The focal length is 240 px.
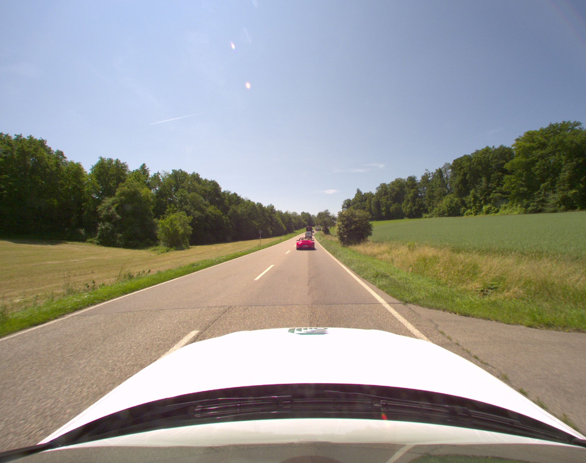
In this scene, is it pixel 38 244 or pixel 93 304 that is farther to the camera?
pixel 38 244

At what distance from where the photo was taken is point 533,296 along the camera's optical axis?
20.0 ft

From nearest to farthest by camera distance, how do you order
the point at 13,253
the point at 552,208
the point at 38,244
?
1. the point at 13,253
2. the point at 38,244
3. the point at 552,208

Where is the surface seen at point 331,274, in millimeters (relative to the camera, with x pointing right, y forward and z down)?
(1501, 9296, 1637)

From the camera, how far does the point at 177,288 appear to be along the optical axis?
8.13m

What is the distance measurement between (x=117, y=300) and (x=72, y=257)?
3260 centimetres

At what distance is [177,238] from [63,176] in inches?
1344

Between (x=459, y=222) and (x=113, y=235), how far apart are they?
3491 inches

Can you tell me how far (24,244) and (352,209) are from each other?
53.3 metres

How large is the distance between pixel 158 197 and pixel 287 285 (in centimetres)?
8212

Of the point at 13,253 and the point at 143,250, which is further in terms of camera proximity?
the point at 143,250

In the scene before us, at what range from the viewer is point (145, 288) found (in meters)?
8.49

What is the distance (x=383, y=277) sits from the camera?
24.5 ft

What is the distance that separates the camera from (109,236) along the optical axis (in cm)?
5418

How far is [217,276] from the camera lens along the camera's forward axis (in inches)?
401

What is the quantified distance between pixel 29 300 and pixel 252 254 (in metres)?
13.1

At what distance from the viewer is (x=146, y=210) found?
59.9 metres

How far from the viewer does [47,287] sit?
13.6 m

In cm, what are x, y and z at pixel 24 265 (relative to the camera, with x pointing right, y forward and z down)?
(-2366, 2283, 295)

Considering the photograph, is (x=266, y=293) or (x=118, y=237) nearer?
(x=266, y=293)

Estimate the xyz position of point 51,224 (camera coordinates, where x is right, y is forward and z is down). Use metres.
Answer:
(-50.48, 54.02, -1.44)

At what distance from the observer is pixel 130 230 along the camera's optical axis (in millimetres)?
54901

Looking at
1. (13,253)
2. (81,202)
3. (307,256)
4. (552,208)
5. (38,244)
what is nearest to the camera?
(307,256)
